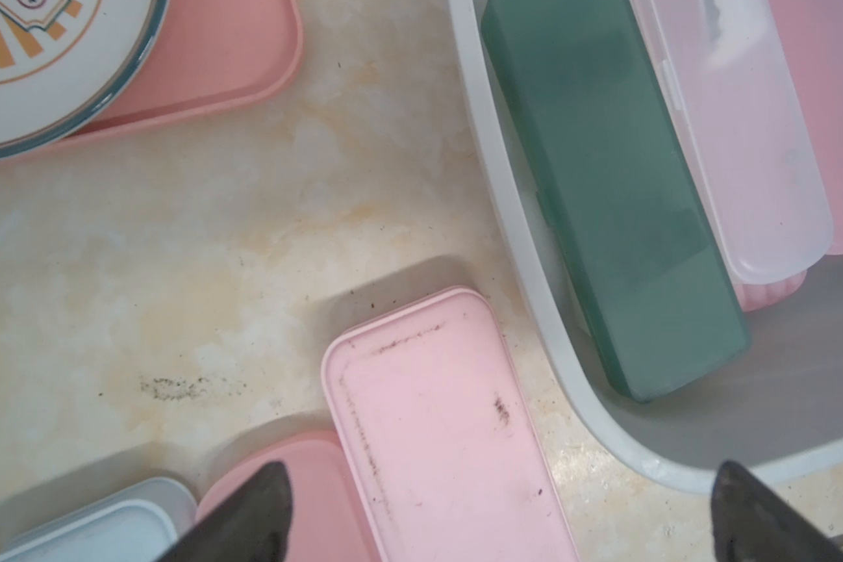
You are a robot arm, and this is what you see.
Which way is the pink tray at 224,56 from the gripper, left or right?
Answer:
left
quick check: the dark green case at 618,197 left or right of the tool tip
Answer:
right
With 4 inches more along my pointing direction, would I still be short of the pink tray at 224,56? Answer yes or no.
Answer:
yes
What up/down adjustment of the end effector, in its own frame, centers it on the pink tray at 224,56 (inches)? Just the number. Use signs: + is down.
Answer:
-2.3
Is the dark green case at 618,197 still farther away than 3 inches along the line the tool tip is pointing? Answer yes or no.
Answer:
yes
